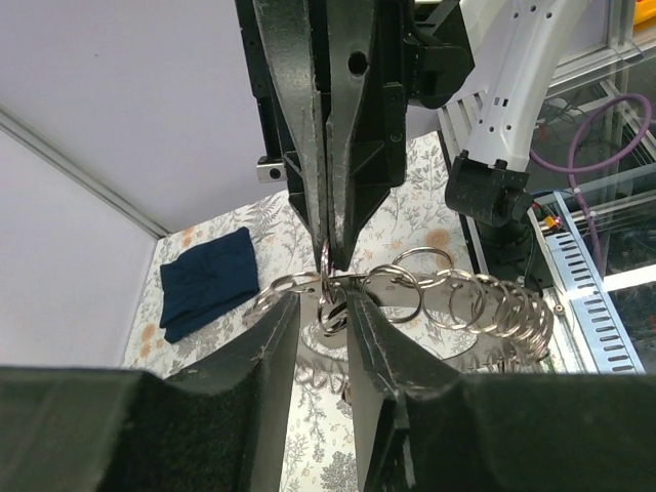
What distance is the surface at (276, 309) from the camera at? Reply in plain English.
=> The surface at (276, 309) lies at roughly 122 mm from the camera.
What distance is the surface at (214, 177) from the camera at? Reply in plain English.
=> The surface at (214, 177) lies at roughly 894 mm from the camera.
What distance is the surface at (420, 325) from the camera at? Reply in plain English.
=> The surface at (420, 325) lies at roughly 548 mm from the camera.
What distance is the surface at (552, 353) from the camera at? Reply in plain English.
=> The surface at (552, 353) lies at roughly 452 mm from the camera.
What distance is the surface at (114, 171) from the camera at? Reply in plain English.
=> The surface at (114, 171) lies at roughly 871 mm from the camera.
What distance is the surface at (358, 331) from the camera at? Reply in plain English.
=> The surface at (358, 331) lies at roughly 105 mm from the camera.
